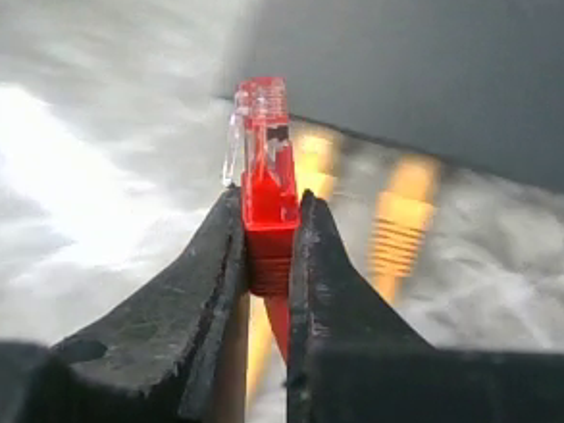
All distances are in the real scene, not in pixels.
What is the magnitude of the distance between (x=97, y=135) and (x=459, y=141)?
10.5 cm

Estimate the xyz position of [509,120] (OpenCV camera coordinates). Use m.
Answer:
(0.059, -0.024, 0.195)

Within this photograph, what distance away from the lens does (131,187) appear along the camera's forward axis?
22.6 cm

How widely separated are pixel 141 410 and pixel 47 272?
0.192 meters

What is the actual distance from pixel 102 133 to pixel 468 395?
0.204 m

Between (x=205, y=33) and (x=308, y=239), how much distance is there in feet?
0.405

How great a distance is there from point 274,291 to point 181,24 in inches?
4.99

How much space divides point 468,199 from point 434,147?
0.032 m

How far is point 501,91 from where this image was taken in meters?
0.194

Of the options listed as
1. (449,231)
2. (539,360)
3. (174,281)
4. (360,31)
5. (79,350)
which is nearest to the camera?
(539,360)

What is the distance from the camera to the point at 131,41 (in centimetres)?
22.3

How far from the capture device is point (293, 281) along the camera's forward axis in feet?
0.328

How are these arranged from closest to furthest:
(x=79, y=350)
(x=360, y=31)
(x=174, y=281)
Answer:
(x=79, y=350)
(x=174, y=281)
(x=360, y=31)

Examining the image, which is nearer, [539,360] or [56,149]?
[539,360]

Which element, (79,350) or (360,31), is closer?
(79,350)

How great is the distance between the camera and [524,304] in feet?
0.732

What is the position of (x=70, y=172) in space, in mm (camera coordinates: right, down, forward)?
(-63, -12, 227)

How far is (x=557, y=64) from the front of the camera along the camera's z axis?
192mm

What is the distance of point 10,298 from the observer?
23.1 cm

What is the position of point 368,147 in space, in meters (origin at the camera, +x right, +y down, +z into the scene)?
(0.025, -0.019, 0.222)

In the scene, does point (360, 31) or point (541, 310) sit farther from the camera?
point (541, 310)

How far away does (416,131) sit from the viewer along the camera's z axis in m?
0.196

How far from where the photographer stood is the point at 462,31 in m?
0.193
